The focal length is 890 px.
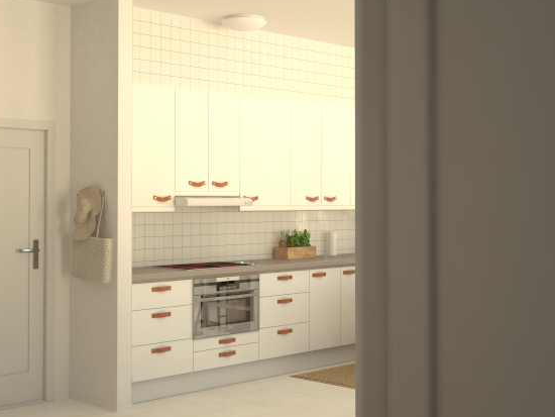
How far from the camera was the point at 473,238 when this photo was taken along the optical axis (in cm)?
112

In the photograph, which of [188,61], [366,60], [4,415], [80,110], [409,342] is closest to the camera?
[409,342]

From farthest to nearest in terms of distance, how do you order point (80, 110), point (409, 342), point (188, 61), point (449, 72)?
point (188, 61) → point (80, 110) → point (409, 342) → point (449, 72)

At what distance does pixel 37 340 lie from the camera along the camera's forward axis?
6.50m

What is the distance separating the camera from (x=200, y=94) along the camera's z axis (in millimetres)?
7084

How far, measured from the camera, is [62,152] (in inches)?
259

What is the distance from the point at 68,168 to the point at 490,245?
19.1 ft

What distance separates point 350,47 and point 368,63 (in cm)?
718

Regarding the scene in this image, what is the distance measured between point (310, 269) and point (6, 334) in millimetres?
2602

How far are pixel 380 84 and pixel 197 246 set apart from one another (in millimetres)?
6253

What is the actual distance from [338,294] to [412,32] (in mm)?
6789

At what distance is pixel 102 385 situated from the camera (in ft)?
20.8

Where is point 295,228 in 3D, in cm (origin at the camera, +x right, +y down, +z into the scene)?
(16, 19, 835)

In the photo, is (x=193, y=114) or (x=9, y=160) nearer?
(x=9, y=160)

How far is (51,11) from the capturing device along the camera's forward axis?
651 centimetres

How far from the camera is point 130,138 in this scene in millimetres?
6276

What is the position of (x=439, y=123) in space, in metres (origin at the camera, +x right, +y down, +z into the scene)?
(0.22, -0.11, 1.19)

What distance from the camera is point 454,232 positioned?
116 centimetres

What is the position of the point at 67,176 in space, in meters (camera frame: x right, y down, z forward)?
(-1.56, -0.24, 6.62)

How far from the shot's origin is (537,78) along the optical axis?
3.30 feet

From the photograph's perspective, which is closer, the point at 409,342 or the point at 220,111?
the point at 409,342

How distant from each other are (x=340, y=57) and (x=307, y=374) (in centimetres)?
292
